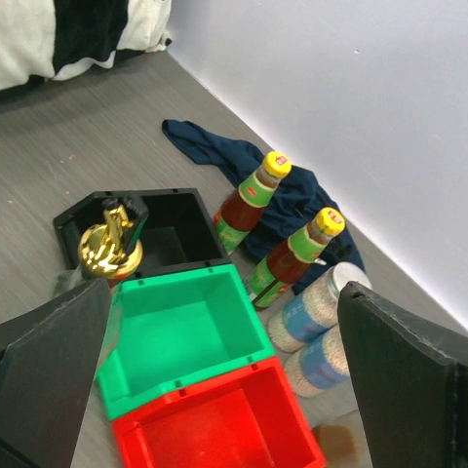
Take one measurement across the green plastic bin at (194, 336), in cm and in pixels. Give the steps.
True size ≈ 11.8 cm
Opposite edges: (149, 279), (191, 384)
Size in the image = √((191 − 149)² + (384 − 279)²) = 113 px
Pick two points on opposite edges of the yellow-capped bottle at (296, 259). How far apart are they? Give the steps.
True size ≈ 4.4 cm
Opposite edges: (281, 244), (306, 269)
Size in the image = √((306 − 281)² + (269 − 244)²) = 35 px
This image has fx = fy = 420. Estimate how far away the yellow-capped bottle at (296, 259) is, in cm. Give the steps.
Depth = focal length × true size ÷ size in the image = 420 × 4.4 ÷ 35 = 52.8 cm
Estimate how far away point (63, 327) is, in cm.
11.2
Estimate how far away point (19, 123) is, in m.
0.597
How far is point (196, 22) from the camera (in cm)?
83.4
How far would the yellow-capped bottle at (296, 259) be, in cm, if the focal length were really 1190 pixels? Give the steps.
Depth = focal length × true size ÷ size in the image = 1190 × 4.4 ÷ 35 = 149.6 cm
